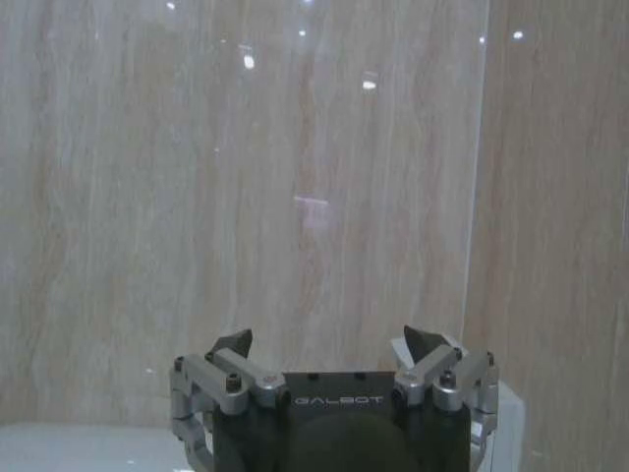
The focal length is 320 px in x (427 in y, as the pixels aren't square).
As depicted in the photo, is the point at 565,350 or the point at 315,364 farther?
the point at 315,364

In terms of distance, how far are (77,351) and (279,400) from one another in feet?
1.622

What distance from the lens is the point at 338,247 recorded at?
0.506 metres

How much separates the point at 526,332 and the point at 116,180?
0.639m

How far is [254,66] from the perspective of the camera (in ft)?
1.679

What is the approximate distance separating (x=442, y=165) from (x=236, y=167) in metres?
0.339

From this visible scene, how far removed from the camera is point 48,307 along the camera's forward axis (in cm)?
46.5

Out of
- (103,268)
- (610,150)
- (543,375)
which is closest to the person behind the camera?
(610,150)

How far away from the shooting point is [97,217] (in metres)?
0.479

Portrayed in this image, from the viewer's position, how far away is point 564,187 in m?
0.414

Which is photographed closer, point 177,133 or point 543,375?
point 543,375

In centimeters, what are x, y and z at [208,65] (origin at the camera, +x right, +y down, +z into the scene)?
(-17.5, -21.0, 50.5)

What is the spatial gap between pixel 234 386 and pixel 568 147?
48.5cm

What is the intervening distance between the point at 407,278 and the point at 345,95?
0.246 meters

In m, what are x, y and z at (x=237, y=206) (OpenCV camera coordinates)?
(-0.126, -0.040, 0.498)

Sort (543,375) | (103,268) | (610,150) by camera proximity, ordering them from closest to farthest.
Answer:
(610,150) → (543,375) → (103,268)

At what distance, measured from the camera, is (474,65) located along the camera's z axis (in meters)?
0.544

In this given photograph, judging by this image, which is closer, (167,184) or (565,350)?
(565,350)

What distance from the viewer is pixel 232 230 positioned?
0.495m

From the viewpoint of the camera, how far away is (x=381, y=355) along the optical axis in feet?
1.644

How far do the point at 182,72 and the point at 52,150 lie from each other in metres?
0.214

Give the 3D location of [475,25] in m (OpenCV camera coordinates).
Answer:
(0.275, -0.281, 0.549)

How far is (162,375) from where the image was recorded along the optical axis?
1.561 feet
